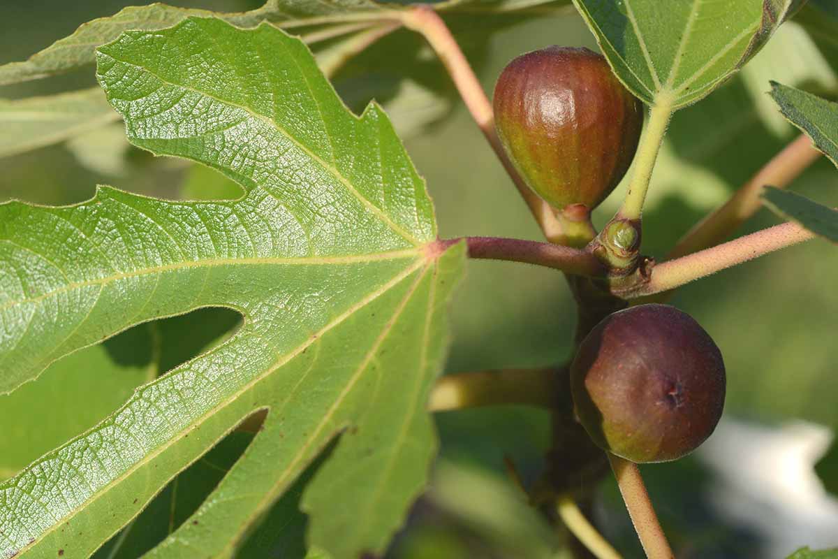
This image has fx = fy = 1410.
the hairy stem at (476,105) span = 81 millimeters
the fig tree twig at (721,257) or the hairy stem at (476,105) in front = the fig tree twig
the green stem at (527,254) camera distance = 356 millimeters
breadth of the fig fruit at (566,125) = 43 millimeters
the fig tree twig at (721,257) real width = 6 millimeters
